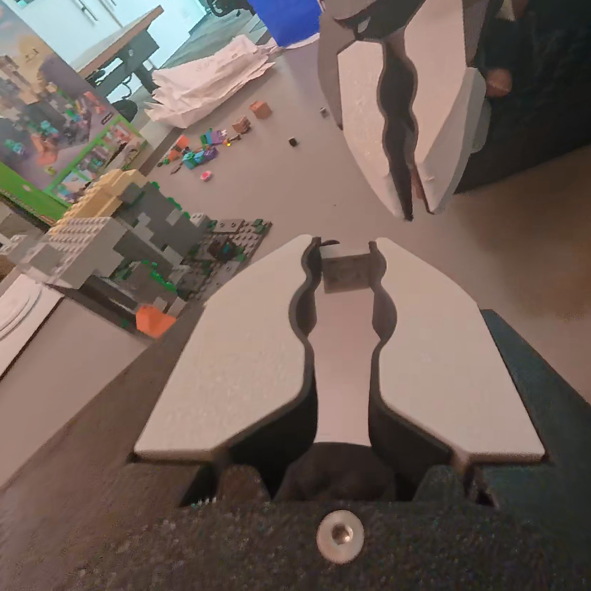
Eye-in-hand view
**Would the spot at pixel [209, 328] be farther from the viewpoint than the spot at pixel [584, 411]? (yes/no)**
Yes

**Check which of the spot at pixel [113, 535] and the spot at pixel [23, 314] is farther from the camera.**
The spot at pixel [23, 314]

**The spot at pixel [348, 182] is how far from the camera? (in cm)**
Approx. 32.1 cm

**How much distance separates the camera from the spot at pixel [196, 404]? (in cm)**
Approx. 7.4 cm

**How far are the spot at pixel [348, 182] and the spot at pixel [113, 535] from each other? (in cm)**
Approx. 30.1 cm

